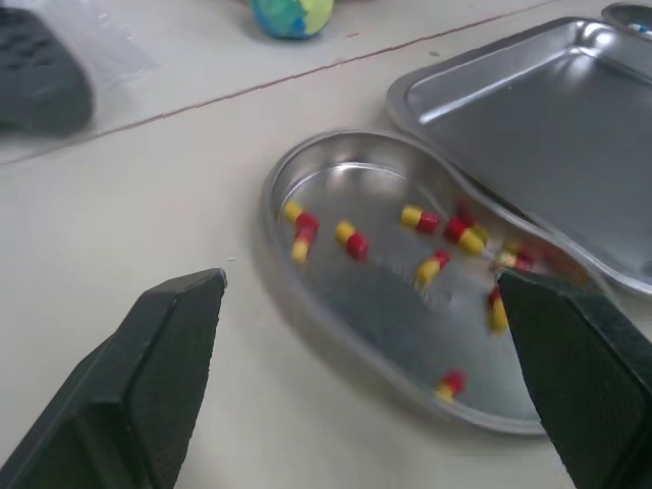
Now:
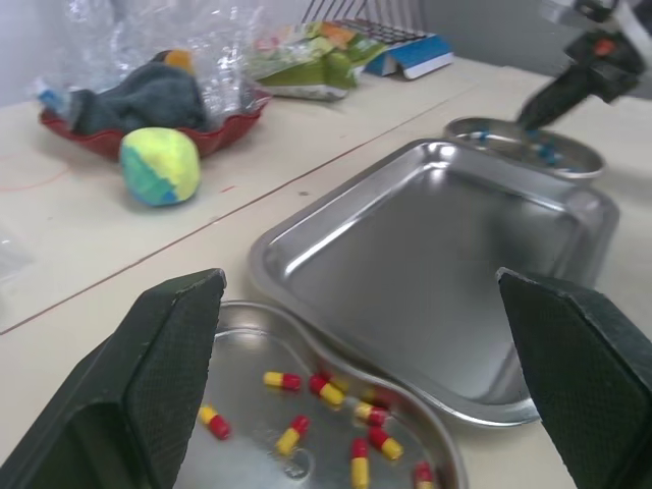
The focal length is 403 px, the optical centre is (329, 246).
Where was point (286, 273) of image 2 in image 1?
[420, 124]
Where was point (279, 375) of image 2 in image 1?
[418, 211]
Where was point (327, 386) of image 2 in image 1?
[467, 232]
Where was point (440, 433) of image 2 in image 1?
[602, 292]
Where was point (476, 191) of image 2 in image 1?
[629, 85]
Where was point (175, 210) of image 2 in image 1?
[299, 45]
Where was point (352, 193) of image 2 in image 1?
[495, 58]
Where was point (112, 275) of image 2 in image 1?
[237, 93]
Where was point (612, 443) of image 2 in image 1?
on the gripper
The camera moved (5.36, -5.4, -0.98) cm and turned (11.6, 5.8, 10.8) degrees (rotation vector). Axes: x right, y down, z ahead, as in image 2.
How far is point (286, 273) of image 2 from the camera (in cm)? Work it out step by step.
Match in image 1: (420, 124)
Lens distortion: small
Corrected for the turn = (420, 124) rotated by (-11.6, -5.8, -10.8) degrees = (360, 200)
Shift in x = 360 − 286 = 74 px
Pixels from centre = 360 − 329 = 31 px
Depth = (focal length × move right − pixels from centre × move ahead) ÷ shift = (403 × 5.36 − 31 × (-0.98)) ÷ 74 = (2160.08 − (-30.38)) ÷ 74 = 2190.46 ÷ 74 = 29.6 cm
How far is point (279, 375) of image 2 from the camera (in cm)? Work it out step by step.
Match in image 1: (418, 211)
Lens distortion: small
Corrected for the turn = (418, 211) rotated by (-11.6, -5.8, -10.8) degrees = (376, 280)
Shift in x = 376 − 279 = 97 px
Pixels from centre = 376 − 329 = 47 px
Depth = (focal length × move right − pixels from centre × move ahead) ÷ shift = (403 × 5.36 − 47 × (-0.98)) ÷ 97 = (2160.08 − (-46.06)) ÷ 97 = 2206.14 ÷ 97 = 22.7 cm
